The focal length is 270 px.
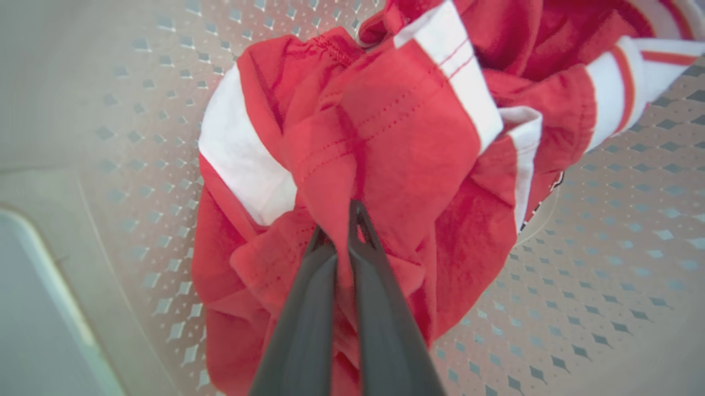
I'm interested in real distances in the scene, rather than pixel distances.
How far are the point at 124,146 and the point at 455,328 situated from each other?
0.204 m

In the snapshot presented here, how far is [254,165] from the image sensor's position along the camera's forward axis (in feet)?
0.474

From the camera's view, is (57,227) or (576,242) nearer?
(57,227)

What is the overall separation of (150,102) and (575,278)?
0.825 feet

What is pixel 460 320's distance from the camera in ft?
0.572

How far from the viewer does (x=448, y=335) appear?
0.168 m

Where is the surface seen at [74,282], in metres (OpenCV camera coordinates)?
(-0.098, 0.032, 0.089)

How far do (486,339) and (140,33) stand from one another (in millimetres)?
227

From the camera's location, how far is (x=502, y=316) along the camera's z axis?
165 millimetres

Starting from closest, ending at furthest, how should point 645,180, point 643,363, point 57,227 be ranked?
point 57,227, point 643,363, point 645,180

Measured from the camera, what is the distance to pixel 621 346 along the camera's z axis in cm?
11.9

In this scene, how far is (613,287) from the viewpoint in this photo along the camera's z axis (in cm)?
14.5

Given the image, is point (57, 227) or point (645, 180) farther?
point (645, 180)

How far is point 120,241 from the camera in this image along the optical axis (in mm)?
107

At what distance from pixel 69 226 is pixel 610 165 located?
287 millimetres

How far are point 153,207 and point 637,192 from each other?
0.894 feet

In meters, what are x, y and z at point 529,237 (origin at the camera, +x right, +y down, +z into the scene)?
(0.139, 0.036, 0.208)

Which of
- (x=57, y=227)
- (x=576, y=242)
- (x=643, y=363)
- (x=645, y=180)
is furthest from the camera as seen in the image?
(x=576, y=242)

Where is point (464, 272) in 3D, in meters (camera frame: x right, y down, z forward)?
(0.068, 0.049, 0.162)

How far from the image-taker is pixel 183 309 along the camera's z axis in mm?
126

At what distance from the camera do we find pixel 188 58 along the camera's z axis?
0.396 ft

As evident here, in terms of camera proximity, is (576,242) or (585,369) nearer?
(585,369)

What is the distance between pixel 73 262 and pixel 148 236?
3.0 cm
